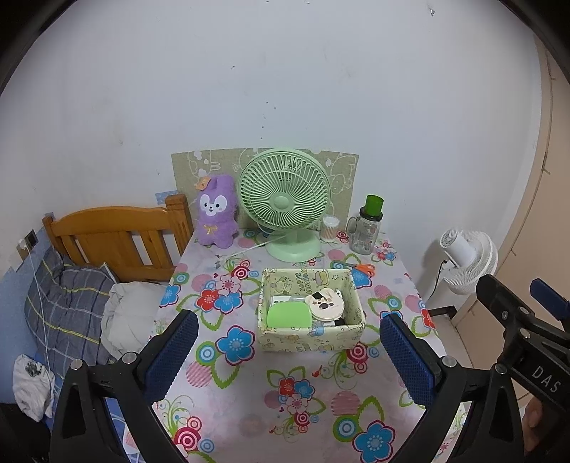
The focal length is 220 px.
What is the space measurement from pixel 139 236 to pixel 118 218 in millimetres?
124

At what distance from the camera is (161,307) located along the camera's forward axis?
49.0 cm

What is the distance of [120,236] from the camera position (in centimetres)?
73.2

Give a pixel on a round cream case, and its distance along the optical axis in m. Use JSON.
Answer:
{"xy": [326, 303], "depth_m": 0.443}

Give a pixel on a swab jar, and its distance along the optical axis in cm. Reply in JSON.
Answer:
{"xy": [330, 228], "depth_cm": 70.6}

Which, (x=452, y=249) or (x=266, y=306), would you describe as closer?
(x=266, y=306)

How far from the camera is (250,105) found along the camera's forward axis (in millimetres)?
529

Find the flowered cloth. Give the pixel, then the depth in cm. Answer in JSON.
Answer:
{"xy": [249, 391], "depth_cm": 35.3}

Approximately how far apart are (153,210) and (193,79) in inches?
18.40

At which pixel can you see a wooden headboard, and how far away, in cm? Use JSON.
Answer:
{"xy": [118, 234], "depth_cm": 72.6}

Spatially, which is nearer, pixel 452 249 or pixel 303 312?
pixel 303 312

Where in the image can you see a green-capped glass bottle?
[364, 232]

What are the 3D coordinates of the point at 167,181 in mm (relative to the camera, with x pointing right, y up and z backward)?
(-417, 236, -653)

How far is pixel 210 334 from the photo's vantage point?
44.9 centimetres

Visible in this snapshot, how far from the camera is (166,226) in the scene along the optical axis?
71.7 centimetres

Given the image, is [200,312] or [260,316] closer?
[260,316]

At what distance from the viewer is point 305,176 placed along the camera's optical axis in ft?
1.478

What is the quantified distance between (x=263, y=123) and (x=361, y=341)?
0.638 meters

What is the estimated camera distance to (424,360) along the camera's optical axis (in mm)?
65

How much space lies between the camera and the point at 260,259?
2.160 feet

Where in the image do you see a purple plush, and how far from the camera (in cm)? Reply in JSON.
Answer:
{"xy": [215, 213], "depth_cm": 63.7}

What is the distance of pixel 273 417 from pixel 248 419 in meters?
0.046

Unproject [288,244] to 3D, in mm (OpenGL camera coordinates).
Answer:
(2, 15, -688)
